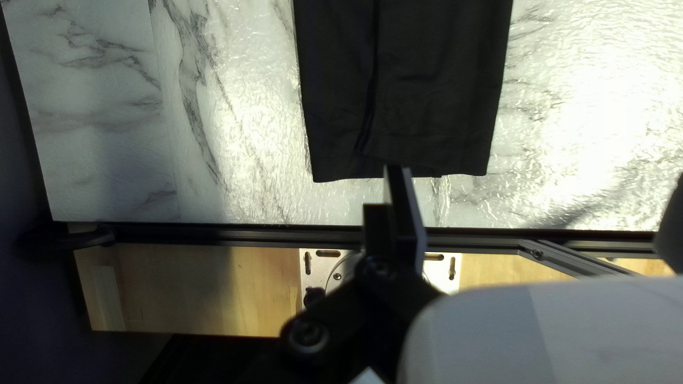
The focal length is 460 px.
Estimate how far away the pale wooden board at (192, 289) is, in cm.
59.8
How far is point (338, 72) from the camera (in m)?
0.457
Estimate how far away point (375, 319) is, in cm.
10.3
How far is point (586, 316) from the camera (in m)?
0.076
